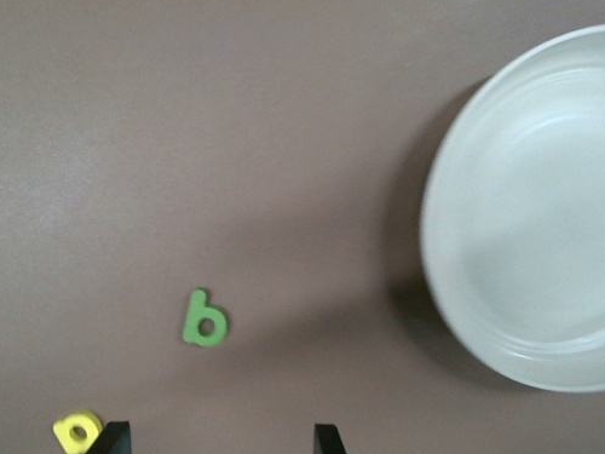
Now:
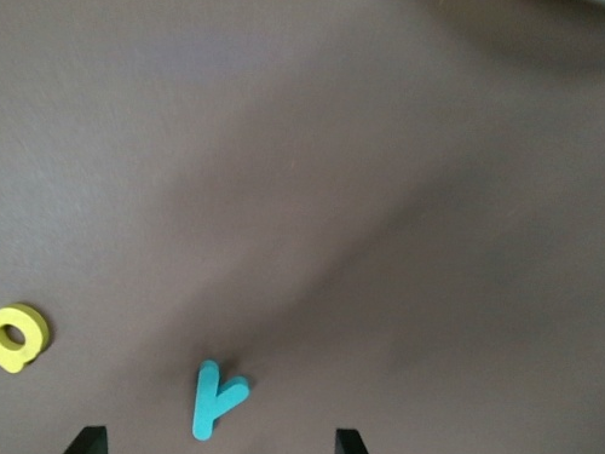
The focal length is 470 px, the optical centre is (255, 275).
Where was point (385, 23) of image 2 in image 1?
[376, 322]
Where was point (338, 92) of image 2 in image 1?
[334, 351]
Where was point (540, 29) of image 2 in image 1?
[466, 354]
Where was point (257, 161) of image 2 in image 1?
[271, 375]
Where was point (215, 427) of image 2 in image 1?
out of view
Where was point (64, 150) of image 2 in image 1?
[155, 332]
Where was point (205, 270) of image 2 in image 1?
[215, 428]
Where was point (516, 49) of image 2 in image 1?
[449, 360]
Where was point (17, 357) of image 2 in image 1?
[80, 448]
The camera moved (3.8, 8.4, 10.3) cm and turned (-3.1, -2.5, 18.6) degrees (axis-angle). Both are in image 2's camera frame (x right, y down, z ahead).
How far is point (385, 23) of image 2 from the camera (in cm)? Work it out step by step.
In image 1: (376, 322)
Lens distortion: small
Without the rotation = (376, 322) rotated by (3.1, 2.5, -18.6) degrees = (402, 253)
Disparity in y = 253 - 23 = 230 px
Pixels from centre = 253 - 275 = -22 px
Depth = (focal length * move down - pixels from centre * move ahead) / disparity = (470 * 8.4 - (-22) * 10.3) / 230 = (3948 - (-226.6)) / 230 = 4174.6 / 230 = 18.2 cm
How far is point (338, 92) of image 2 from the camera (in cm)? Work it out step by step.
In image 1: (334, 351)
Lens distortion: small
Without the rotation = (334, 351) rotated by (3.1, 2.5, -18.6) degrees = (371, 294)
Disparity in y = 294 - 92 = 202 px
Pixels from centre = 294 - 275 = 19 px
Depth = (focal length * move down - pixels from centre * move ahead) / disparity = (470 * 8.4 - 19 * 10.3) / 202 = (3948 - 195.7) / 202 = 3752.3 / 202 = 18.6 cm
